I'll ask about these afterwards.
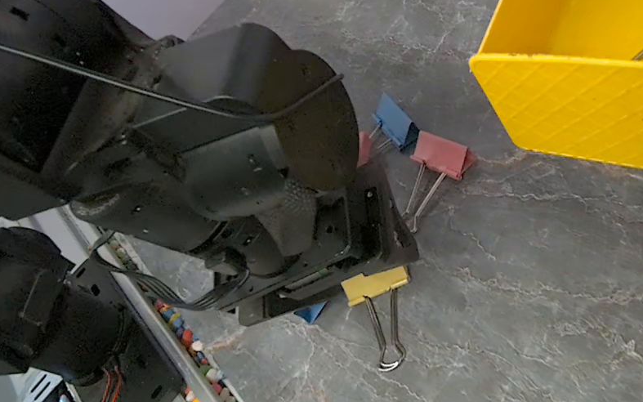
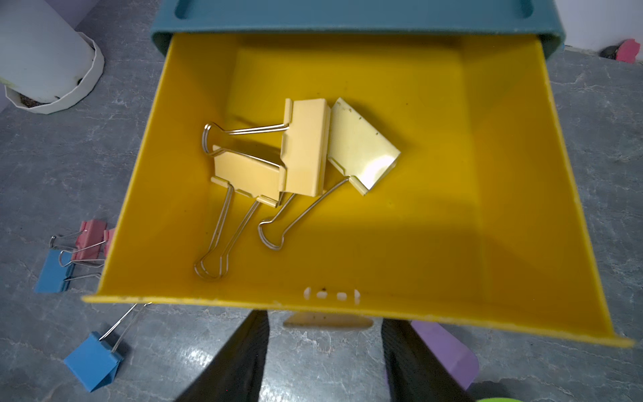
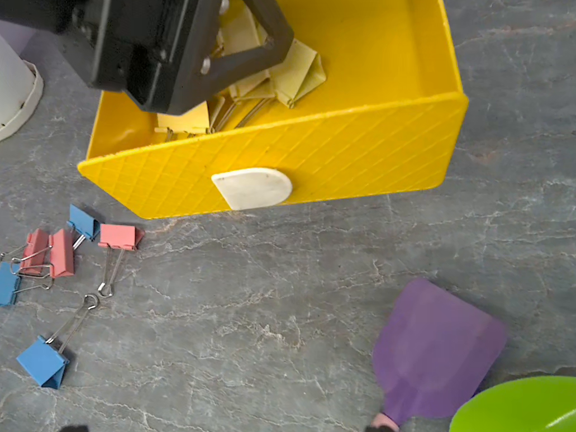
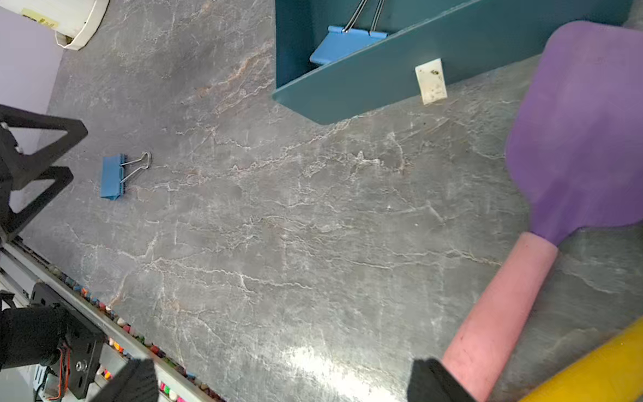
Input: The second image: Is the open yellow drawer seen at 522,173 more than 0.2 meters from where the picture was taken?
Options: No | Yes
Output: No
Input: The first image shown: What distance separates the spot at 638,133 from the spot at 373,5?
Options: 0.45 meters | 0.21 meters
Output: 0.45 meters
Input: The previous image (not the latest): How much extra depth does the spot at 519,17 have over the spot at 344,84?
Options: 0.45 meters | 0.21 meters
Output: 0.21 meters
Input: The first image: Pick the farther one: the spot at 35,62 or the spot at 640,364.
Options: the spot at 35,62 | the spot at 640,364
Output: the spot at 640,364
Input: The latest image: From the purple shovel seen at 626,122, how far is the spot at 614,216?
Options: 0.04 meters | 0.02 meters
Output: 0.04 meters
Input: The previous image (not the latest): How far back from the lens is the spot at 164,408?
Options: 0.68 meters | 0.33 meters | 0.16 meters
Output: 0.33 meters
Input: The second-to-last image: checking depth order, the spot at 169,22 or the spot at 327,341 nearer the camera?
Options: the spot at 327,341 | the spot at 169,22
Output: the spot at 169,22
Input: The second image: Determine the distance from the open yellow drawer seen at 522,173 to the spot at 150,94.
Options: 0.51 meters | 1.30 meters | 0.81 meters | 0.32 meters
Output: 0.51 meters
